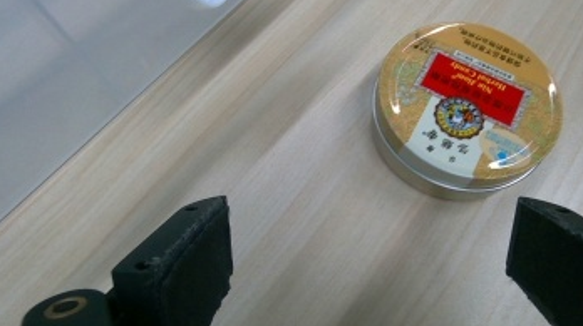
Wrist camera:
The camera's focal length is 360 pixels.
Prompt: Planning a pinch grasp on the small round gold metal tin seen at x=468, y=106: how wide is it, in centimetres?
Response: 6.9 centimetres

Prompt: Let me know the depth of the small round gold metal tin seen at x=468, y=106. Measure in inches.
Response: 5.2 inches

